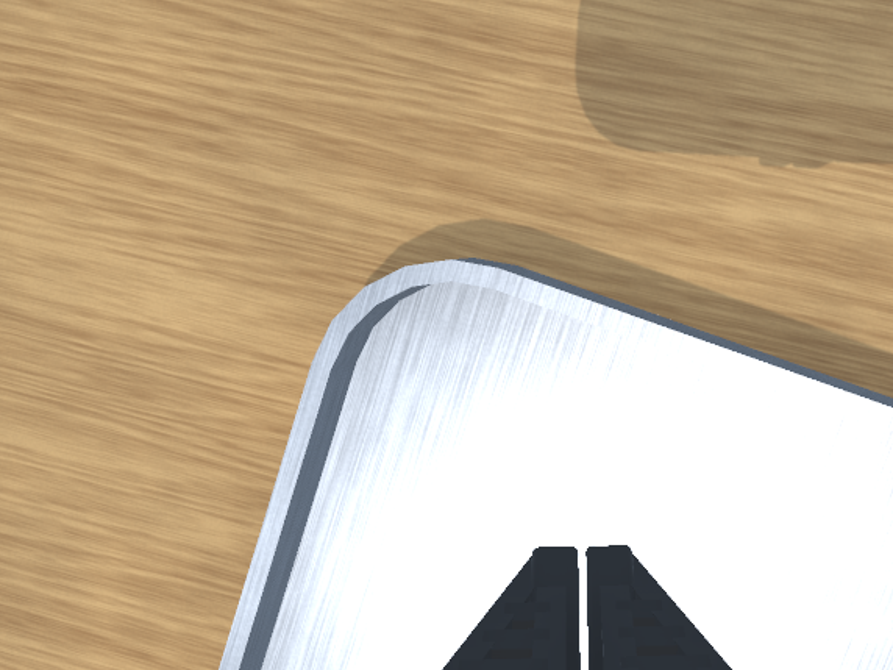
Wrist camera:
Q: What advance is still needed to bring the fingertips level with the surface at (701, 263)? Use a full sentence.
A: Along the tool axis, the surface at (701, 263) sits beyond the tool tip by 5.0 in.
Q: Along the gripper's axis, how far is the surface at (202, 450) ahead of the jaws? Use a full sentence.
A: The approach-axis offset between the TCP and the surface at (202, 450) is 5.3 in.
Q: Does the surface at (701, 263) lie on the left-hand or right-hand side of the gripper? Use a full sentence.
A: To grasp the surface at (701, 263), the jaws have to slide right.
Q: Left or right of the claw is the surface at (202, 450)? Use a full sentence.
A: Relative to the end effector, the surface at (202, 450) falls on the left.
